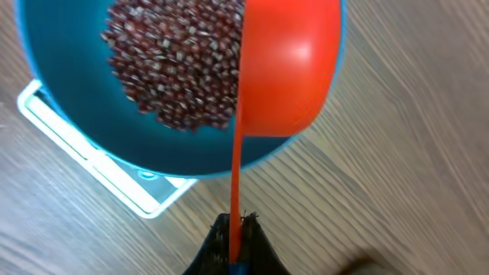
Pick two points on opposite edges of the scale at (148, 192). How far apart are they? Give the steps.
Real size ≈ 15.3 cm
Edges: (17, 103), (173, 201)
Size in pixels = sqrt((173 - 17)^2 + (201 - 103)^2) = 184 px
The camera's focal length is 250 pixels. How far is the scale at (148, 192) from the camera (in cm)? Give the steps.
Depth = focal length * real size / size in pixels = 250 * 15.3 / 184 = 20.8 cm
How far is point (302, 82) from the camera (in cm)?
9.4
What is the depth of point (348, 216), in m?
0.267
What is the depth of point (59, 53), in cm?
13.9
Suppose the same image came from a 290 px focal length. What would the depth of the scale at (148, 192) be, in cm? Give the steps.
Depth = focal length * real size / size in pixels = 290 * 15.3 / 184 = 24.1 cm
